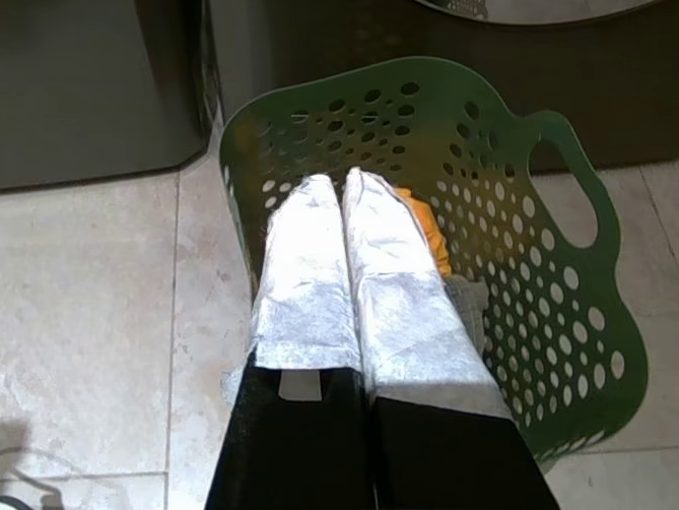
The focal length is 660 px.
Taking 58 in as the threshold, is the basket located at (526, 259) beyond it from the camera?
No.
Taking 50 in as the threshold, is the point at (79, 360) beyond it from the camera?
No.
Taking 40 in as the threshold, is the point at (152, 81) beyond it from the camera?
No.
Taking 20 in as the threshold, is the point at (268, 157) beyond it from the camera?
Yes.
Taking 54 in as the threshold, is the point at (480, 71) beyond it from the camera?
No.
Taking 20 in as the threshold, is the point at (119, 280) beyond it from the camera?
Yes.
